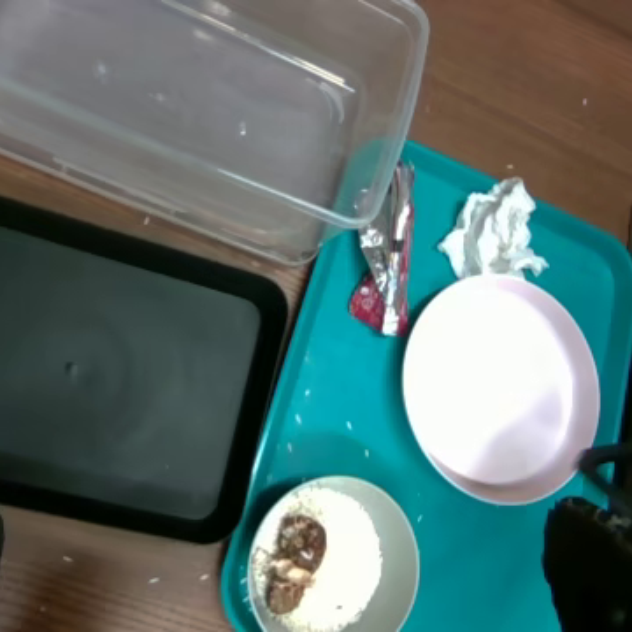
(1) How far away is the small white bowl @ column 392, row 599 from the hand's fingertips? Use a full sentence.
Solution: From the end effector fingertips to the small white bowl @ column 392, row 599 it is 0.351 m.
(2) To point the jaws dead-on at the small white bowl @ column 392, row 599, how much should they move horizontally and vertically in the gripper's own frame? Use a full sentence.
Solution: To center the small white bowl @ column 392, row 599 on the tool axis, the gripper moves 0.082 m right and 0.278 m down.
